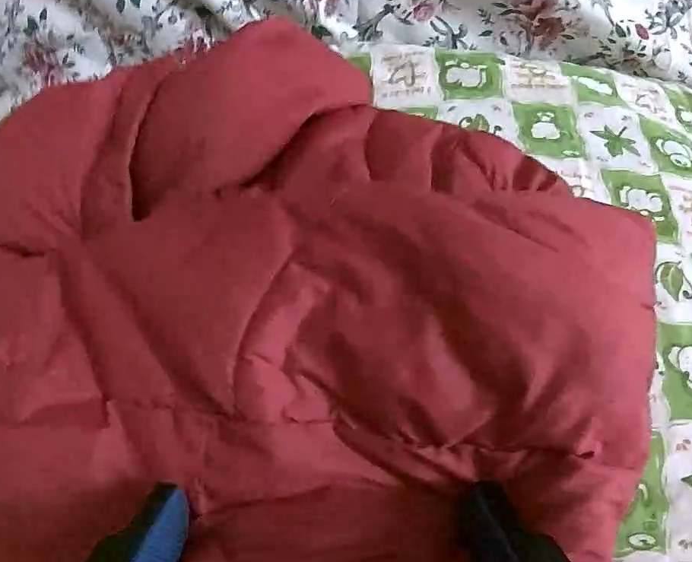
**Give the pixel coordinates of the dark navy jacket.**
I don't see the dark navy jacket anywhere in the frame.

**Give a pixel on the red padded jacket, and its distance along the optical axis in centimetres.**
[236, 339], 11.5 cm

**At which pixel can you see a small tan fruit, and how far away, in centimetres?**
I can't see the small tan fruit here.

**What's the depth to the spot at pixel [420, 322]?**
About 10.4 cm from the camera.

